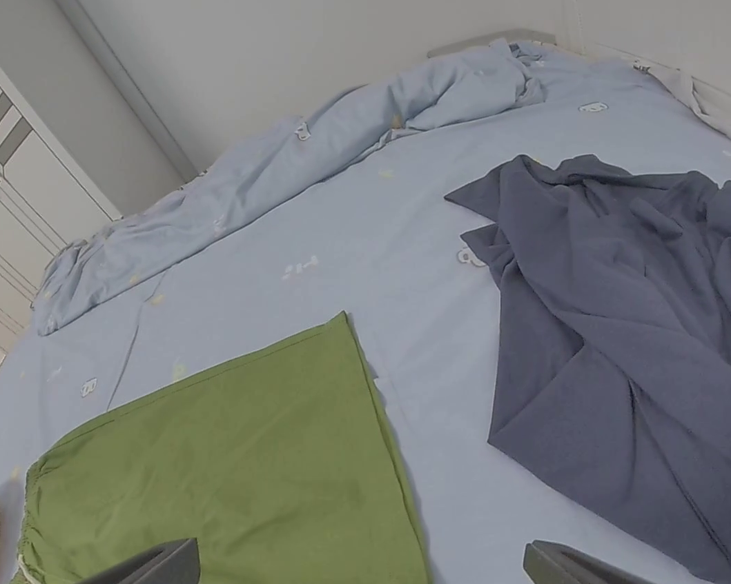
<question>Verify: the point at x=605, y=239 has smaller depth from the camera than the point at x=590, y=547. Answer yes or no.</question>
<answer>No.</answer>
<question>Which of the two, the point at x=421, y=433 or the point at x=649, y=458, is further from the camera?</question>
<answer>The point at x=421, y=433.</answer>
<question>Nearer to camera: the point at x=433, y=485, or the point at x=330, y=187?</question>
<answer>The point at x=433, y=485.</answer>
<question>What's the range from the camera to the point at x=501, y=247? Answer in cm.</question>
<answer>Approximately 32.6 centimetres.</answer>
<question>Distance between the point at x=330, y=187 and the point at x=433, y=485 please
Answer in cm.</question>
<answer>Approximately 51.4 centimetres.</answer>
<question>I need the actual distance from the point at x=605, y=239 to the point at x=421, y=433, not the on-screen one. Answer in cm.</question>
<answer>Approximately 21.7 centimetres.</answer>
